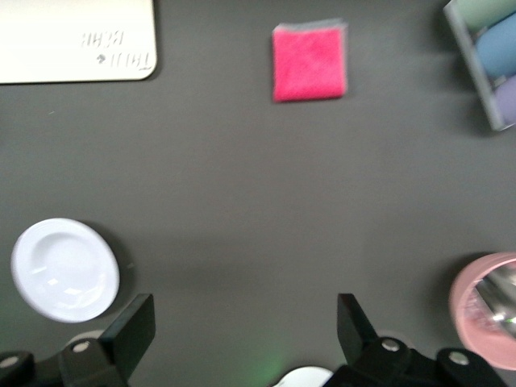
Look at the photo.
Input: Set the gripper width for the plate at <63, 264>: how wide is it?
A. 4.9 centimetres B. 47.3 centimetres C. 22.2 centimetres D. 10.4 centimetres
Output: C
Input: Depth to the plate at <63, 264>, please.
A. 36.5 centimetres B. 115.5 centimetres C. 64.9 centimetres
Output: C
